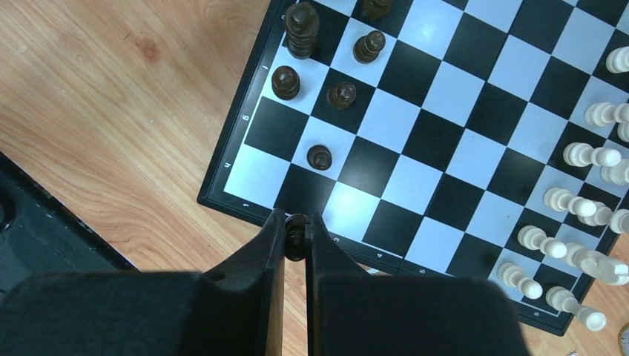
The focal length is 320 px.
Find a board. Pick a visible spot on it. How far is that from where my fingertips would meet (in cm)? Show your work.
Where the fingertips would meet: pixel (298, 218), depth ≈ 14.9 cm
Board: pixel (486, 78), depth ≈ 20.1 cm
Forward = object depth − fingertip depth = 20.1 − 14.9 = 5.2 cm
Right of the fingertips ≈ 11.7 cm
Down from the fingertips ≈ -8.2 cm
Total distance = √(forward² + right² + down²) = √(5.2² + 11.7² + (-8.2)²) = 15.2 cm
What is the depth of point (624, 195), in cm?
22.0
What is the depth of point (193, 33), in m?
0.20
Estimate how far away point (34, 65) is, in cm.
19.8
